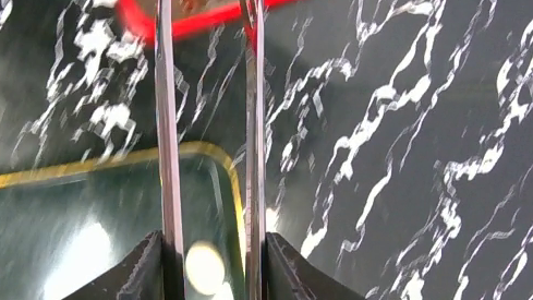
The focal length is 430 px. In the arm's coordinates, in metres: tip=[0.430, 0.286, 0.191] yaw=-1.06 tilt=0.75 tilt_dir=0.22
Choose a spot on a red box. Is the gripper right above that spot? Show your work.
Red box: at (138, 22)
Where the gripper would land: (157, 175)
Error right in the image ≈ -0.014 m
Error up in the image ≈ 0.098 m
Image right, in the arm's axes = (cos(yaw), sin(yaw)) = (cos(-1.06), sin(-1.06)) = (0.489, -0.872)
Image up, in the arm's axes = (-sin(yaw), cos(yaw)) = (0.872, 0.489)
Move = error right × image right + error up × image up = -0.014 × (0.489, -0.872) + 0.098 × (0.872, 0.489) = (0.079, 0.060) m
New position = tip + move = (0.430, 0.286) + (0.079, 0.060) = (0.509, 0.346) m
Distance to move = √(0.079² + 0.060²) = 0.099 m
Lined up (within 0.02 m)? 0.099 ≥ 0.02, so no
